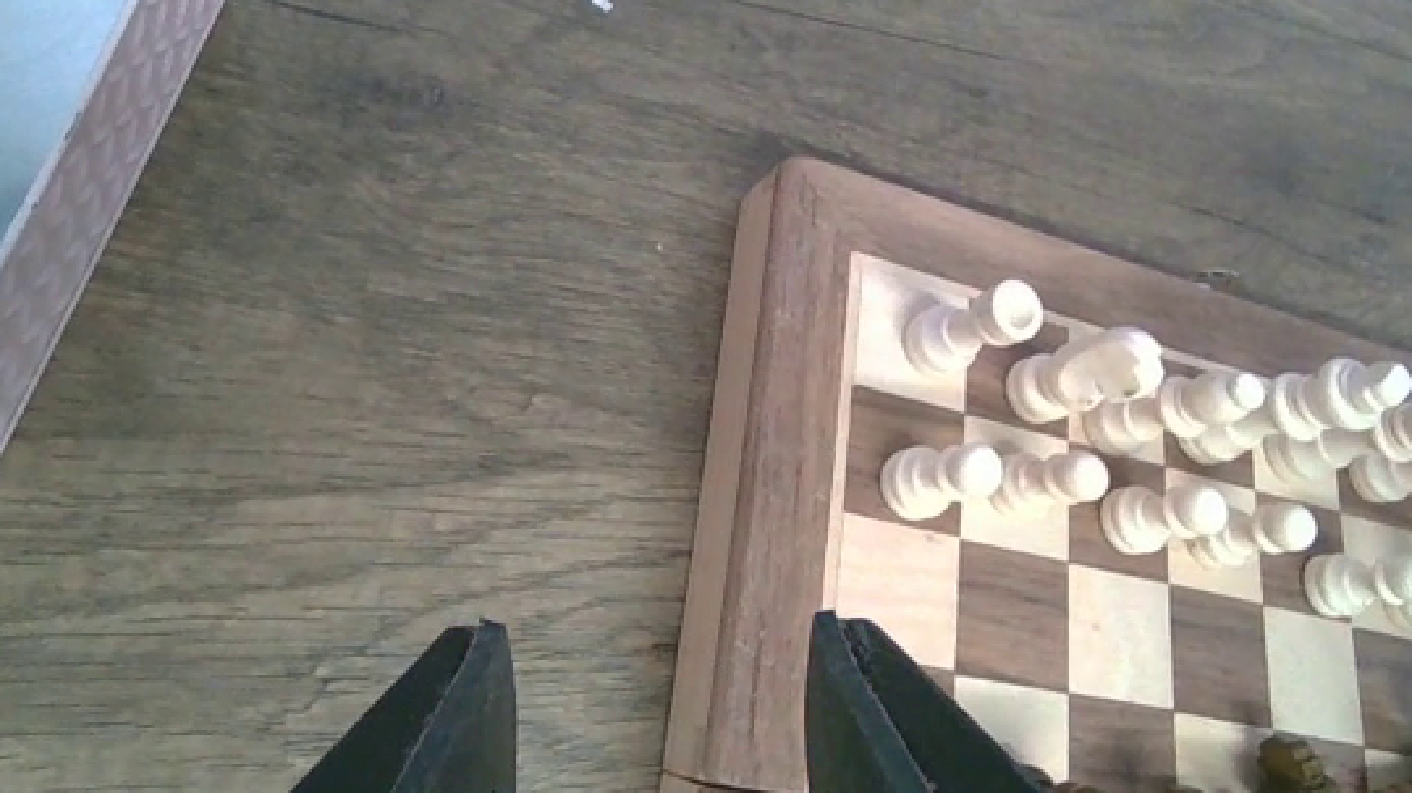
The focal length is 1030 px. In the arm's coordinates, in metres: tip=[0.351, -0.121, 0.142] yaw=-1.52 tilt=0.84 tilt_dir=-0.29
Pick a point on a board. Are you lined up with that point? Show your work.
Board: pixel (1127, 673)
Spot straight below the gripper: (444, 678)
Error right in the image ≈ 0.155 m
Error up in the image ≈ -0.002 m
Image right, in the arm's axes = (cos(yaw), sin(yaw)) = (cos(-1.52), sin(-1.52)) = (0.051, -0.999)
Image up, in the arm's axes = (-sin(yaw), cos(yaw)) = (0.999, 0.051)
Move = error right × image right + error up × image up = 0.155 × (0.051, -0.999) + (-0.002) × (0.999, 0.051) = (0.006, -0.155) m
Goal = tip + move = (0.351, -0.121) + (0.006, -0.155) = (0.357, -0.276) m
Distance to move = √(0.006² + (-0.155)²) = 0.155 m
Lined up (within 0.02 m)? 0.155 ≥ 0.02, so no
